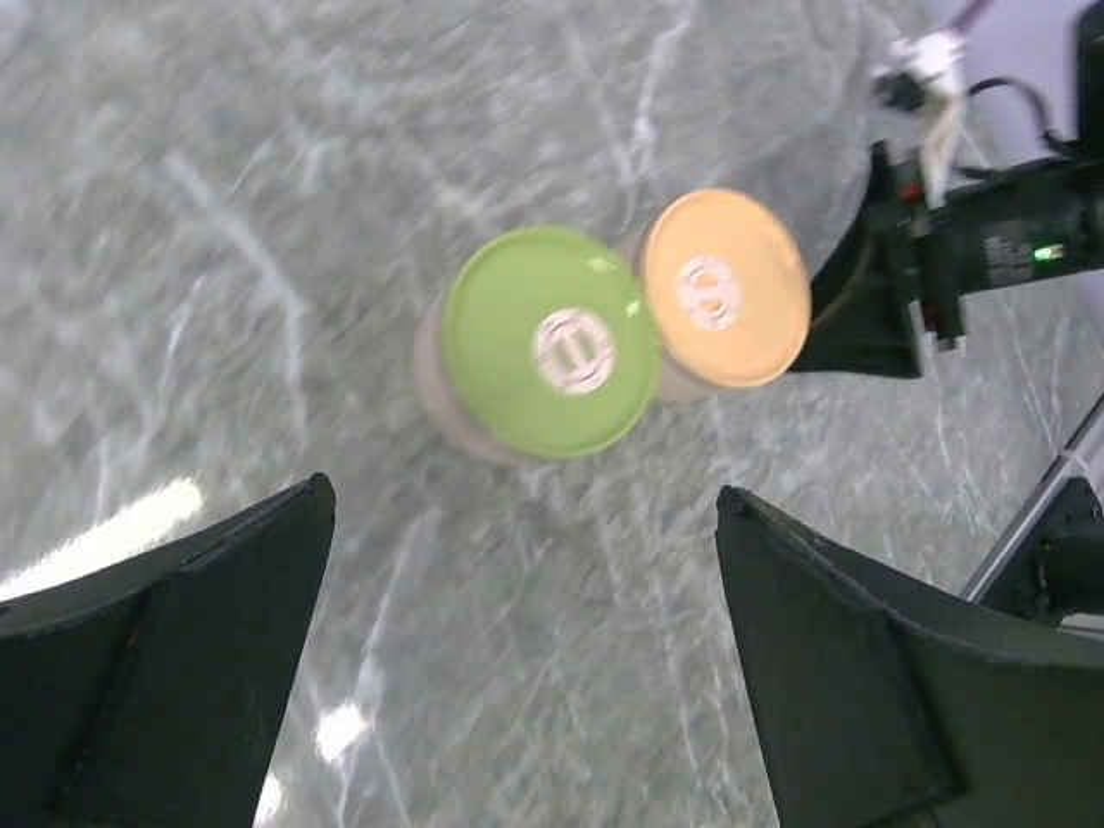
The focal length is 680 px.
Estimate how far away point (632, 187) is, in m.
0.449
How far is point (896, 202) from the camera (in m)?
0.325
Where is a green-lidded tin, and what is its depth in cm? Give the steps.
Location: (552, 342)
Edges: (538, 226), (538, 457)
Size in pixels = 457 − 226 = 231 px
True size ≈ 11.3 cm
Depth = focal length × true size / size in pixels = 680 × 11.3 / 231 = 33.3 cm
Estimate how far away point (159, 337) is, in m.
0.323
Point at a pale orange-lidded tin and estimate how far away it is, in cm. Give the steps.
Location: (725, 285)
Edges: (704, 189), (742, 386)
Size in pixels = √((742 − 704)² + (386 − 189)²) = 201 px
True size ≈ 11.3 cm
Depth = focal length × true size / size in pixels = 680 × 11.3 / 201 = 38.2 cm
